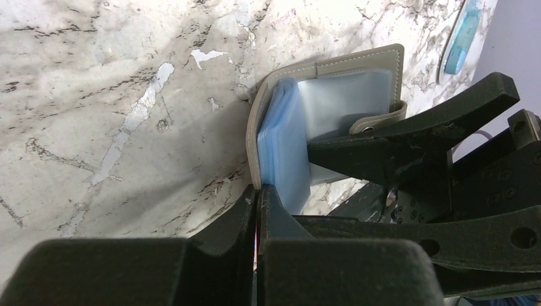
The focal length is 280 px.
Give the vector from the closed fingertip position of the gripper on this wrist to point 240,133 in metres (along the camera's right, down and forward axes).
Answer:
(-0.013, -0.033, 0.023)

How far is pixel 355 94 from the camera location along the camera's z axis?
0.591ft

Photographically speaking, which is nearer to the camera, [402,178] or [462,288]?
[462,288]

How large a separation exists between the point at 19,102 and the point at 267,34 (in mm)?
119

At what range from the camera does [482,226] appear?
107 millimetres

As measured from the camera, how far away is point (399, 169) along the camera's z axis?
18.8 cm

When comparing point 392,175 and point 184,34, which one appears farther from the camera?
point 392,175

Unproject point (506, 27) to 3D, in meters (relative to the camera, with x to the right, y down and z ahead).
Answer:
(0.446, -0.247, 0.524)

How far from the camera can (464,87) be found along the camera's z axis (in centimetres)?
53.7

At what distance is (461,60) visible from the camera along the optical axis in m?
0.395

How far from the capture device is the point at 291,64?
0.182m

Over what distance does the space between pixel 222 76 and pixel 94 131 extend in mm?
67

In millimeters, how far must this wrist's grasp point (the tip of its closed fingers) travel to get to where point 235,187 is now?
39

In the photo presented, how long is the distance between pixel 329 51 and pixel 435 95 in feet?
0.988

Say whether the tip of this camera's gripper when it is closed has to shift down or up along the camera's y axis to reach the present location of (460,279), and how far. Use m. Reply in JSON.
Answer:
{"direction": "down", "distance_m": 0.035}

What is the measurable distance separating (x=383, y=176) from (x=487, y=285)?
0.311 ft

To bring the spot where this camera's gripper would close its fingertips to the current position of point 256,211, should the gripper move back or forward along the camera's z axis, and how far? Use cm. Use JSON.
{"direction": "back", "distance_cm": 3.8}

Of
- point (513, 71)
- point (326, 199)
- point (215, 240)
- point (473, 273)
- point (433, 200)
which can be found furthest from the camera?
point (513, 71)

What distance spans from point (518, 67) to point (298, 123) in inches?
24.03

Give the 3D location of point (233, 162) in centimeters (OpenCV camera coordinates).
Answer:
(-2.5, 0.4, 17.6)

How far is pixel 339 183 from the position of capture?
0.291m

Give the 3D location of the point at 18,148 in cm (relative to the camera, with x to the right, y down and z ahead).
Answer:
(-9.2, -0.3, 9.9)

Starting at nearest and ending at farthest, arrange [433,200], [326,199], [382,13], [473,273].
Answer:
[473,273]
[433,200]
[382,13]
[326,199]

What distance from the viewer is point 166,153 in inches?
5.55

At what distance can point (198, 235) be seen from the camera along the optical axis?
81mm

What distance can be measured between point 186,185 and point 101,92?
6.5 centimetres

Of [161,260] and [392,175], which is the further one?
[392,175]
